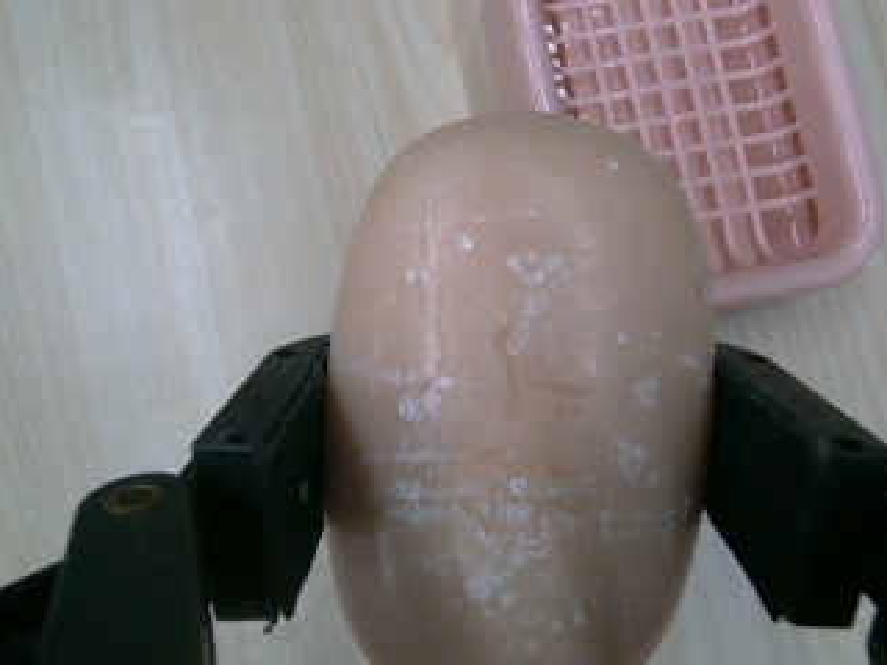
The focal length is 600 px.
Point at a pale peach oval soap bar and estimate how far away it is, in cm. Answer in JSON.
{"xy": [519, 400], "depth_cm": 6.8}
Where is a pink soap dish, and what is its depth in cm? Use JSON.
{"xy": [710, 76], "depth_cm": 17.5}
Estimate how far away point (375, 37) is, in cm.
19.0
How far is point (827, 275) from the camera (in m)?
0.154
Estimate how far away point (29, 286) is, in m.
0.178
